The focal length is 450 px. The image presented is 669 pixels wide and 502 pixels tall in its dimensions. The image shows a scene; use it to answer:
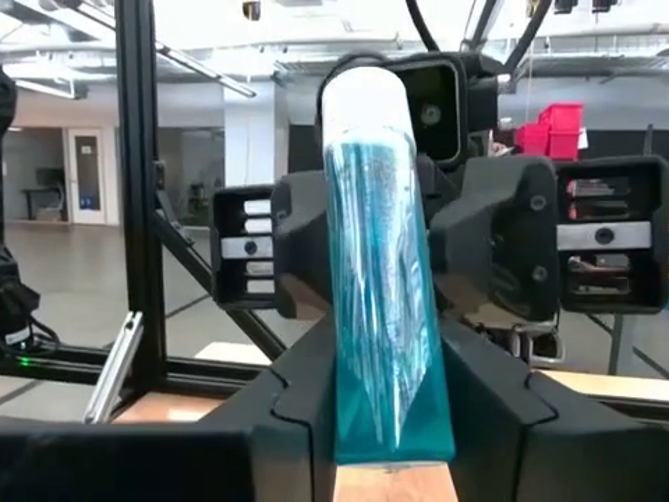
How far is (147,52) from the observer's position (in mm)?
531

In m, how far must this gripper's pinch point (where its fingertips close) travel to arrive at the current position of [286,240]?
0.034

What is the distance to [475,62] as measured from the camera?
0.633 ft

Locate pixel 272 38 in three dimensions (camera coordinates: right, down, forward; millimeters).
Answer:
(-609, -2088, 4438)

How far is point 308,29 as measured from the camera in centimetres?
443.5

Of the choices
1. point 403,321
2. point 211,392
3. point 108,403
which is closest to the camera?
point 403,321

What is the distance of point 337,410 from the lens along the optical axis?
7.6 cm

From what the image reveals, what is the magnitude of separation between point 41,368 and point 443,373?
2.298 ft

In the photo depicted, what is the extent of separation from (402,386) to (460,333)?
2.1 centimetres

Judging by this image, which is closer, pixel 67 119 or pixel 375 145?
pixel 375 145

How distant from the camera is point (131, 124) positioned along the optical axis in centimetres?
53.6

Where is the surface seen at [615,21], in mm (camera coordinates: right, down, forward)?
(2499, -2040, 3960)

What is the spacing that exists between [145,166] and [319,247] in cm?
49.1

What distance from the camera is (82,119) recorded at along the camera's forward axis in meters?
4.782

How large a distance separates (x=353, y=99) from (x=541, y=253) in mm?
89

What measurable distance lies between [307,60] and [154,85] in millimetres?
4565

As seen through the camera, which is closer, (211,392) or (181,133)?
(211,392)

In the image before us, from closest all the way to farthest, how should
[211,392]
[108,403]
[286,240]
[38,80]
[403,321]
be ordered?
[403,321]
[286,240]
[108,403]
[211,392]
[38,80]

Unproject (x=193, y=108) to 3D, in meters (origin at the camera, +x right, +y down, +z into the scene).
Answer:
(-1.505, -1.520, 4.818)

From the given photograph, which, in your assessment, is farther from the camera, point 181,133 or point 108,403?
point 181,133

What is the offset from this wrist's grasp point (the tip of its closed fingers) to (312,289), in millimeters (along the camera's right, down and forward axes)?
(-18, -9, 12)

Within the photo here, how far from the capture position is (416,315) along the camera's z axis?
0.267 ft

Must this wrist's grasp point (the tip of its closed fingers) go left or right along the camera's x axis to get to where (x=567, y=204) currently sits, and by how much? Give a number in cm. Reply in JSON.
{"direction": "right", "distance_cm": 7.9}

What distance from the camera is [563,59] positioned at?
442.9cm

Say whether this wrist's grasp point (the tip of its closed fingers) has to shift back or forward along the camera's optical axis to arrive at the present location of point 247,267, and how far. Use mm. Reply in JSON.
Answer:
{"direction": "forward", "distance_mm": 99}

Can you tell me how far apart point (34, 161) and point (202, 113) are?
1.856m

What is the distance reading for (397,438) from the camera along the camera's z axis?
73 millimetres
